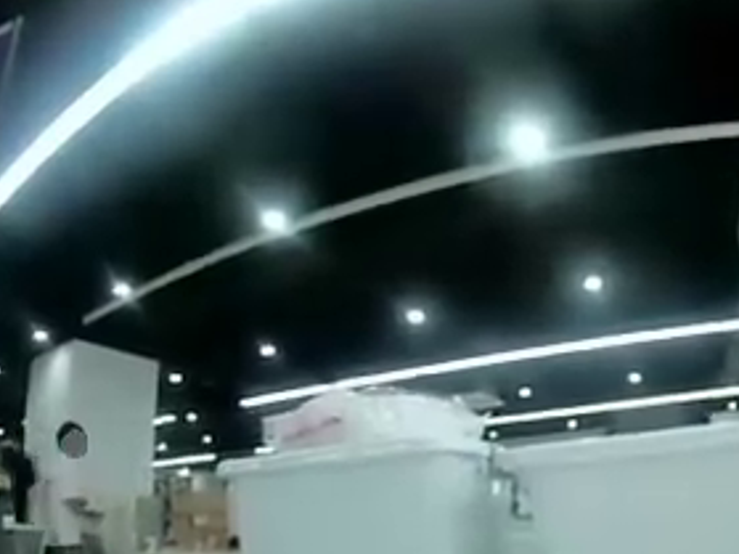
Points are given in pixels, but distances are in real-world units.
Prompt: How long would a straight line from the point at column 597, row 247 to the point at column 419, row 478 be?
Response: 3.58 m

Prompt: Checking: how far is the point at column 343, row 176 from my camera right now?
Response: 3.45 m

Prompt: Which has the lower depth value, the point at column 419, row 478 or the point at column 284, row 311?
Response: the point at column 419, row 478

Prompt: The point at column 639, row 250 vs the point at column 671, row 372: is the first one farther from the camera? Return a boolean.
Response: false

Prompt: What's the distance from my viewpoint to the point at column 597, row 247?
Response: 3.85 m

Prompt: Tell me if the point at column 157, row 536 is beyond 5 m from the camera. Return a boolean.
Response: false

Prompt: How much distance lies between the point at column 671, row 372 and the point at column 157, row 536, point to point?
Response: 4.71 m

